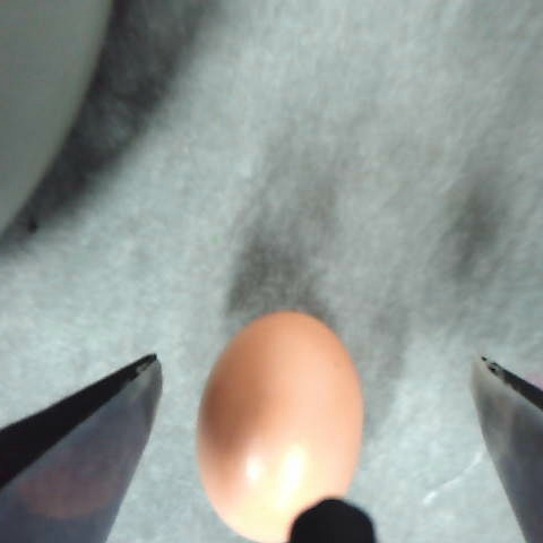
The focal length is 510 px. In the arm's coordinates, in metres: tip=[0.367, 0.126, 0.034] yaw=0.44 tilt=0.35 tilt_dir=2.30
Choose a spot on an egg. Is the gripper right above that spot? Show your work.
Egg: pixel (281, 424)
Going straight down, the gripper lands at: (325, 368)
Offset right in the picture ≈ -0.009 m
Offset up in the picture ≈ -0.009 m
Picture right, in the arm's axes = (cos(yaw), sin(yaw)) = (cos(0.44), sin(0.44)) = (0.905, 0.426)
Picture up, in the arm's axes = (-sin(yaw), cos(yaw)) = (-0.426, 0.905)
Move = offset right · picture right + offset up · picture up = -0.009 · (0.905, 0.426) + (-0.009) · (-0.426, 0.905) = (-0.004, -0.012) m
New position = tip + move = (0.367, 0.126) + (-0.004, -0.012) = (0.363, 0.114) m
Distance to move = √((-0.004)² + (-0.012)²) = 0.013 m
Lined up (within 0.02 m)? 0.013 < 0.02, so yes
